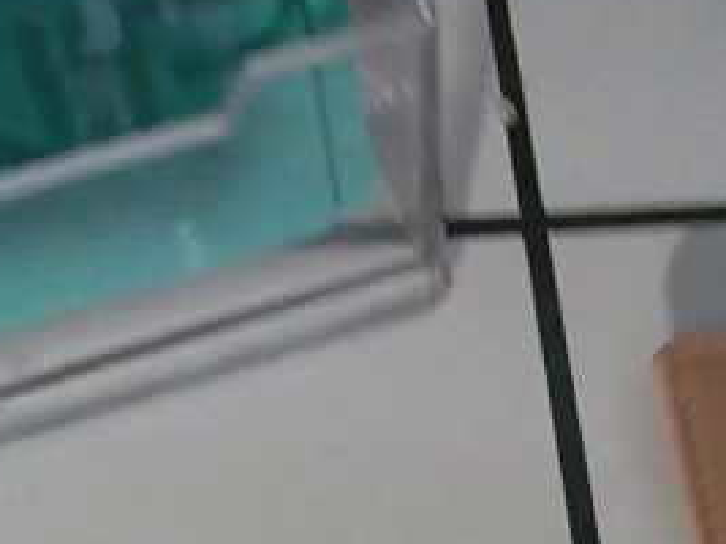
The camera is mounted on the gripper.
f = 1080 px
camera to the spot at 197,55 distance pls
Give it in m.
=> That's 0.138 m.
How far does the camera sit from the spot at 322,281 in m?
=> It's about 0.164 m away.
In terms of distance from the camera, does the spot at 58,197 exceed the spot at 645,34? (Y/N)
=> N
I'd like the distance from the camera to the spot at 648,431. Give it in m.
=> Depth: 0.157 m.
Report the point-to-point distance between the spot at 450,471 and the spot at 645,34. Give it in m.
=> Looks like 0.085 m.
